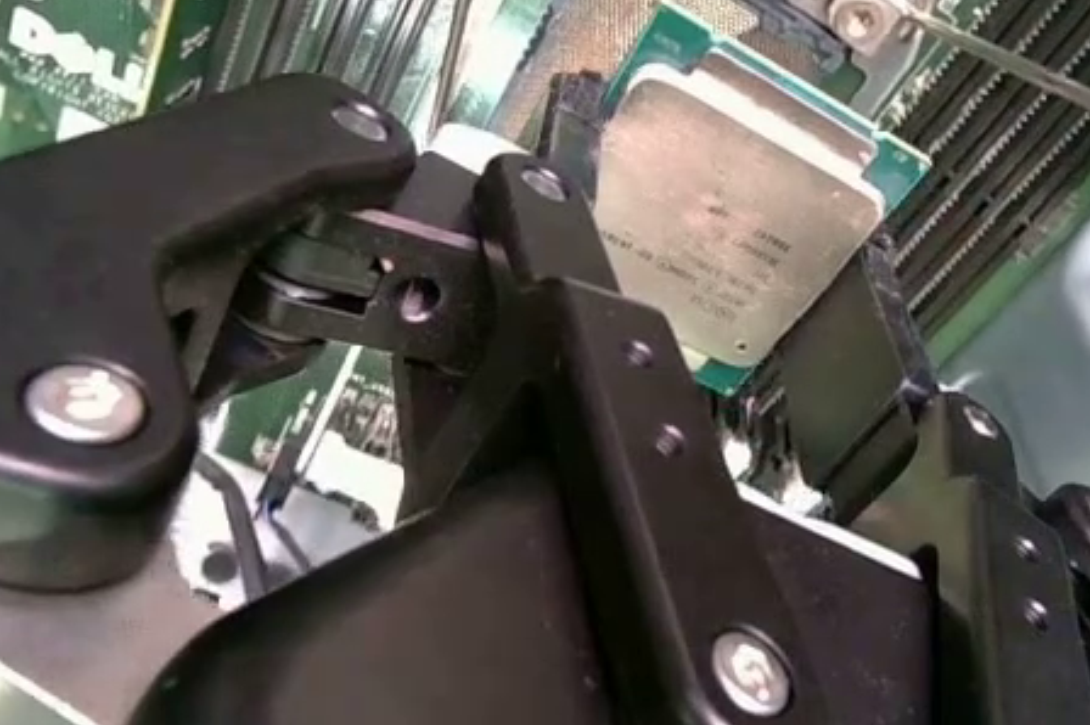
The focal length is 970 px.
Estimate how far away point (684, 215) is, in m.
0.146
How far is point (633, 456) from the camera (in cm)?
7.8
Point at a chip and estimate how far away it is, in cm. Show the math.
Pixel: (743, 203)
Edge pixels: (599, 130), (830, 279)
Span in the image = sqrt((830 - 599)^2 + (279 - 130)^2) = 275 px
Actual span ≈ 4.3 cm
Distance from the camera = focal length * actual span / span in the image = 970 * 4.3 / 275 = 15.2 cm
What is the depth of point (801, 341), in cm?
15.8
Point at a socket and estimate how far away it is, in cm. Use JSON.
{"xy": [621, 6], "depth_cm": 17.0}
